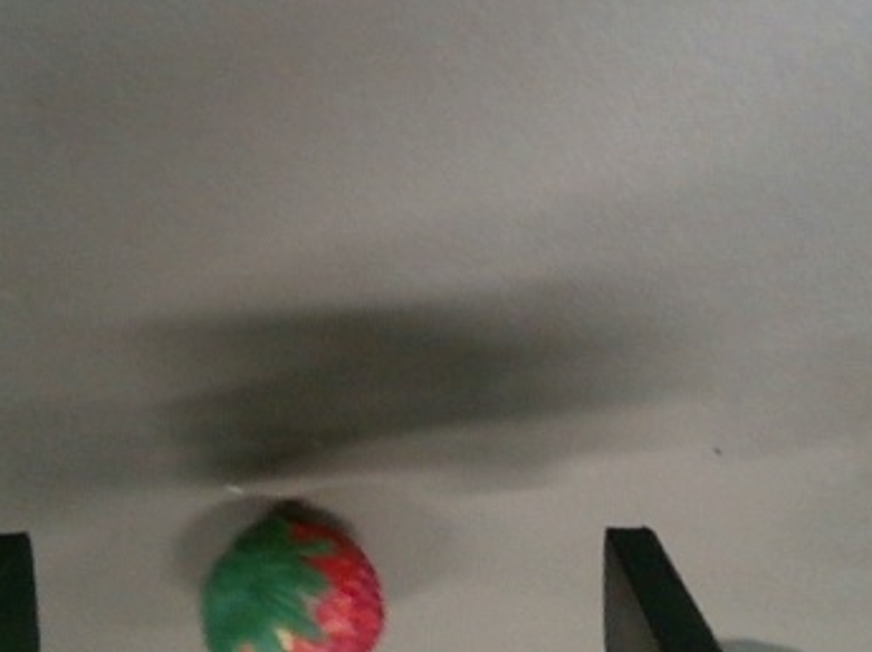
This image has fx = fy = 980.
| side shift to align with the strawberry near x=291, y=597 (mm; positive means right) | -5 |
| fingers-to-strawberry near x=291, y=597 vertical offset, tool frame (mm; use signs: + is up) | -9 |
